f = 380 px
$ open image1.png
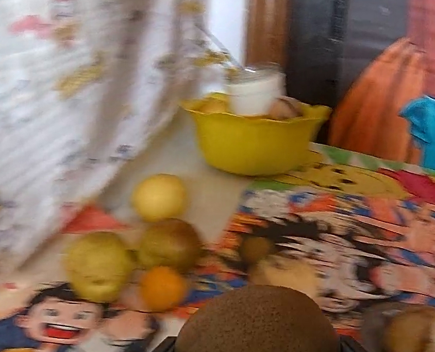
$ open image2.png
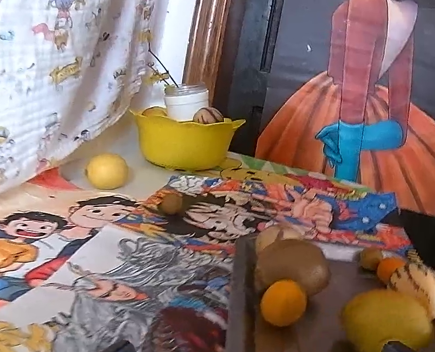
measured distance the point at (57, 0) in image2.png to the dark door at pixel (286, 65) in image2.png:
74.1 cm.
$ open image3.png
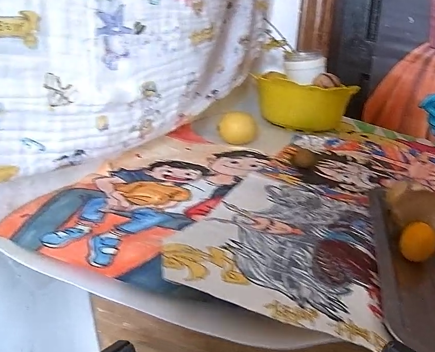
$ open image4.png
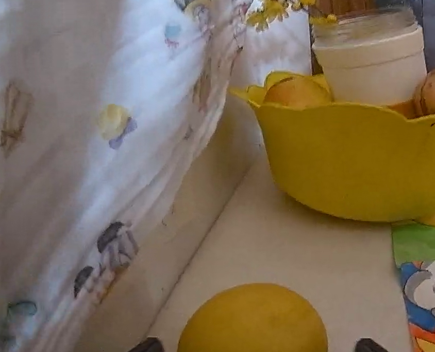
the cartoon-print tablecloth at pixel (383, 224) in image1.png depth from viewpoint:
41.3 cm.
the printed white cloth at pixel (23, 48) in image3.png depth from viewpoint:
26.0 cm.
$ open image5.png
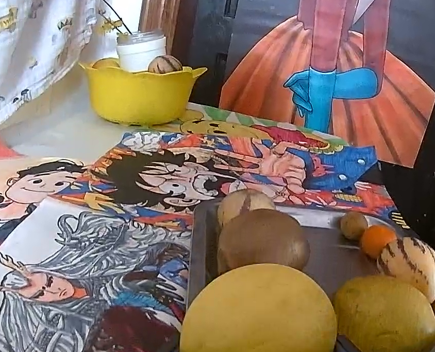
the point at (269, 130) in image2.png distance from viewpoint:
106.5 cm.
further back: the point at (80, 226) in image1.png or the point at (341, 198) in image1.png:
The point at (341, 198) in image1.png.
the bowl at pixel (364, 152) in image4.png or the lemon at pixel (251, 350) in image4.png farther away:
The bowl.
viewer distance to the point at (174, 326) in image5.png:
20.0 cm.
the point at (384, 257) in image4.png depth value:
23.0 cm.
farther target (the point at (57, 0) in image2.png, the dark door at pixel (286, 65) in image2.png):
The dark door at pixel (286, 65) in image2.png.
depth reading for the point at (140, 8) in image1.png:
42.1 cm.
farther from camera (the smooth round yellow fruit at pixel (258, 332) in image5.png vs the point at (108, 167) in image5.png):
The point at (108, 167) in image5.png.
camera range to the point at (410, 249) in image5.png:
24.3 cm.
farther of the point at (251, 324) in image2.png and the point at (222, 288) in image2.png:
The point at (222, 288) in image2.png.
